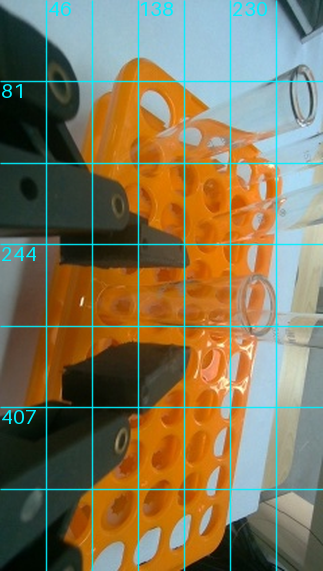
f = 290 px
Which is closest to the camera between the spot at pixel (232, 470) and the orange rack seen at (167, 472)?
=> the orange rack seen at (167, 472)
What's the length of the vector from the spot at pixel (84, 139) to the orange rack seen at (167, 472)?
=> approximately 7.1 in
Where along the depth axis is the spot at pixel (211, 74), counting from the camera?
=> approximately 8.6 in
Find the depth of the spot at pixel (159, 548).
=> approximately 5.8 in
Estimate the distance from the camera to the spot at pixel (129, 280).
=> approximately 5.0 in
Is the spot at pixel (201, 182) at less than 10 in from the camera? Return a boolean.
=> true
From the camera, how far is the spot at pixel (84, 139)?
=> approximately 6.3 in
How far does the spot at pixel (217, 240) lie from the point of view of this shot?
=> approximately 6.1 in
